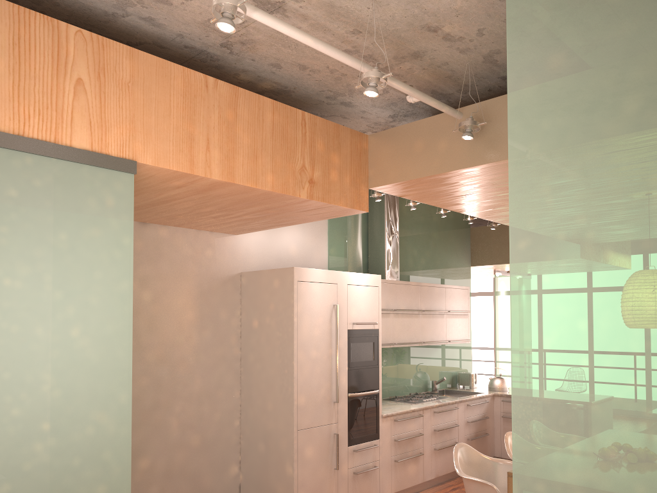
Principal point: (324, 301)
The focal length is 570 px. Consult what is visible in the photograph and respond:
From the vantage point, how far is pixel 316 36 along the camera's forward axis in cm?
315

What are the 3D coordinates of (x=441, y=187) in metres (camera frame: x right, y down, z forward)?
(0.86, -0.83, 4.14)

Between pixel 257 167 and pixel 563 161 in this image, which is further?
pixel 257 167

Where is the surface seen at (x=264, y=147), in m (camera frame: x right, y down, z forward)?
(-0.37, -0.94, 3.45)

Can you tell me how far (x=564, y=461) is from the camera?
83.3 inches

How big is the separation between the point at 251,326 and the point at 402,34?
286 centimetres

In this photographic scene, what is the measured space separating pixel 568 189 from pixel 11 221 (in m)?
2.27

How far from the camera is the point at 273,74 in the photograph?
362 centimetres

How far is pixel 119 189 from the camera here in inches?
109

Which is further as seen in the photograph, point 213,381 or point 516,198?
point 213,381

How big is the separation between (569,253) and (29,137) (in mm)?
2302

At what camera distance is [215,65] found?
11.5 ft

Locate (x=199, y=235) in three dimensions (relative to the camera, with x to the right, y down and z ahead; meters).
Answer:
(-1.10, -0.58, 4.96)

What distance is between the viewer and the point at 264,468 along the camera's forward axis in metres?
4.98

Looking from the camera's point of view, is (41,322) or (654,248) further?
(41,322)

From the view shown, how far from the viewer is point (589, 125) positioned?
2.08 metres

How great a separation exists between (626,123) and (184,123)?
83.8 inches

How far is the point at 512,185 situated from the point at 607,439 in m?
1.03

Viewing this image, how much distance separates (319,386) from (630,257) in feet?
10.9

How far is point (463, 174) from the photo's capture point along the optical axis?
3.78 meters

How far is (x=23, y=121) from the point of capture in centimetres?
246

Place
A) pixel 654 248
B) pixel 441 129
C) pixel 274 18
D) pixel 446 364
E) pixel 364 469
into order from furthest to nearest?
pixel 446 364 > pixel 364 469 > pixel 441 129 > pixel 274 18 > pixel 654 248

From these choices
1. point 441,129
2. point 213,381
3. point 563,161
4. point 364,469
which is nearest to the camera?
point 563,161
